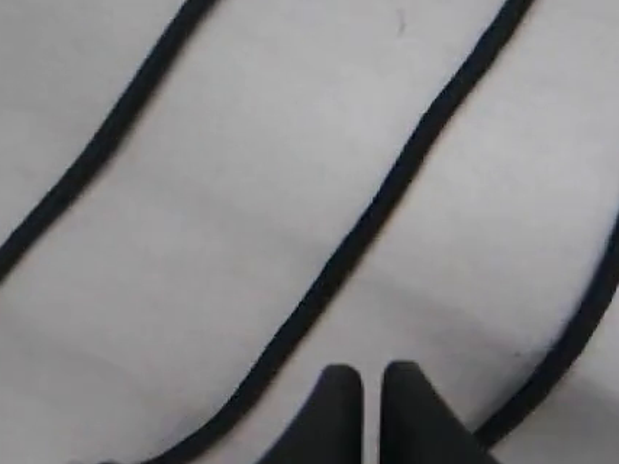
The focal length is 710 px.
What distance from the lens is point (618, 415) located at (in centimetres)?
18.6

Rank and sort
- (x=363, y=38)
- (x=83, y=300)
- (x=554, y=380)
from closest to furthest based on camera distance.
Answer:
(x=554, y=380) < (x=363, y=38) < (x=83, y=300)

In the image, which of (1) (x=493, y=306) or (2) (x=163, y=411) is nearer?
(1) (x=493, y=306)

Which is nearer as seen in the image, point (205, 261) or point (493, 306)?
point (493, 306)

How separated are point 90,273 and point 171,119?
56 mm

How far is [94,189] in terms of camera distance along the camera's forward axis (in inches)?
9.22

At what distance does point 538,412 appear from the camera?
7.56 inches

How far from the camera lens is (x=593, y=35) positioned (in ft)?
0.626

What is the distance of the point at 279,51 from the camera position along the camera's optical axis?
0.217 meters

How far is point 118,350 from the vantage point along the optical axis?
23.0cm

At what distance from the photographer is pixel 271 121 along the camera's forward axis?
0.713 ft

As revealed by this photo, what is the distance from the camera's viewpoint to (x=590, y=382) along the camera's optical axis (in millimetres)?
188

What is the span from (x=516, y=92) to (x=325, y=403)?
12.9 cm

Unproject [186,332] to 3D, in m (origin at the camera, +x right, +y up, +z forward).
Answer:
(-0.038, -0.031, 0.223)

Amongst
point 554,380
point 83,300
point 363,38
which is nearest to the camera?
point 554,380

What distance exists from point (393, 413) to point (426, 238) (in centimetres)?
11.1

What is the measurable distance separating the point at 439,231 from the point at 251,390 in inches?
2.90

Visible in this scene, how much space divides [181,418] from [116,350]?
3.0cm

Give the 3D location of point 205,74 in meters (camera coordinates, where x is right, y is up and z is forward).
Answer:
(-0.032, 0.048, 0.224)

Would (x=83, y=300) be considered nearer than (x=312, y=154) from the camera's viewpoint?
No

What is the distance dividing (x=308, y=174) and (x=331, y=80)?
2.9 centimetres

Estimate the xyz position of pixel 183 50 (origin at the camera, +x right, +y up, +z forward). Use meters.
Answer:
(-0.039, 0.056, 0.227)

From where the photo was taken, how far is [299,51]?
215 millimetres
